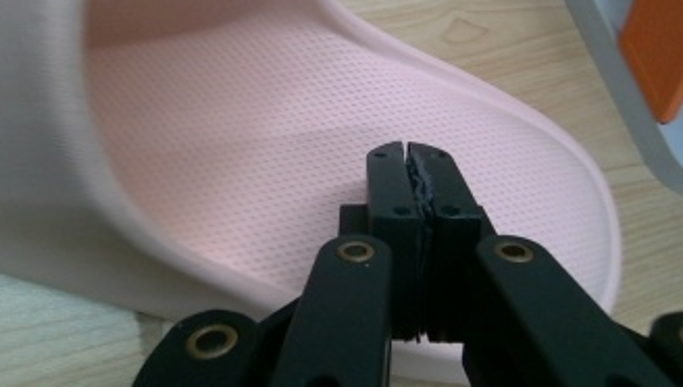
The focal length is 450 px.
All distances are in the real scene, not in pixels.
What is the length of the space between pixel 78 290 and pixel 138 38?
0.235ft

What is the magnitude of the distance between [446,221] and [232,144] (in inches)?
2.67

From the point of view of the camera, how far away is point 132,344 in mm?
118

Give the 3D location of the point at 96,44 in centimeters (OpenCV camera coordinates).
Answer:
(-7.0, -4.3, 12.9)

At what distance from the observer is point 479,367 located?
0.074m

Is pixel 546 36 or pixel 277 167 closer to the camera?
pixel 277 167

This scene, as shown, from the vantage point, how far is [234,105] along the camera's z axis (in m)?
0.128

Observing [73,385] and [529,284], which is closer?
[529,284]

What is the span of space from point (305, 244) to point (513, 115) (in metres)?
0.071

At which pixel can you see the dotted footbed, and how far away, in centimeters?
(263, 134), 12.5 centimeters

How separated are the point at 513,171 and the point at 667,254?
0.321ft

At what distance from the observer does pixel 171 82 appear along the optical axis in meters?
0.128

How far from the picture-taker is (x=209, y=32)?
0.136 meters

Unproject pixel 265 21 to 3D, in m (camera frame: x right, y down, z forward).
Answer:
(-0.024, -0.053, 0.138)

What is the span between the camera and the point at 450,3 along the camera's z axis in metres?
0.175

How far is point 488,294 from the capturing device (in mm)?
68

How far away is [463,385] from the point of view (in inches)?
5.27

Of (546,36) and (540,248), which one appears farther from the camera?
(546,36)
